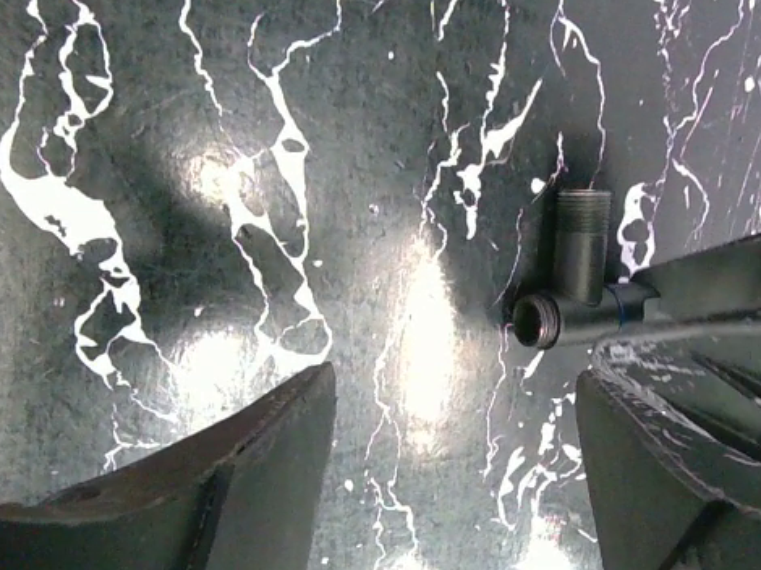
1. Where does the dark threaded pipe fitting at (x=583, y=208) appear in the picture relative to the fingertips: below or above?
The dark threaded pipe fitting at (x=583, y=208) appears above the fingertips in the picture.
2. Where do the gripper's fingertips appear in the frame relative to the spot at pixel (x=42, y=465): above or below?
The gripper's fingertips appear above the spot at pixel (x=42, y=465) in the frame.
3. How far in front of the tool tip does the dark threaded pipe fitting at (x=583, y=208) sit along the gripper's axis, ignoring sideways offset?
Along where the gripper points, the separation between its tips and the dark threaded pipe fitting at (x=583, y=208) is 10.1 cm.
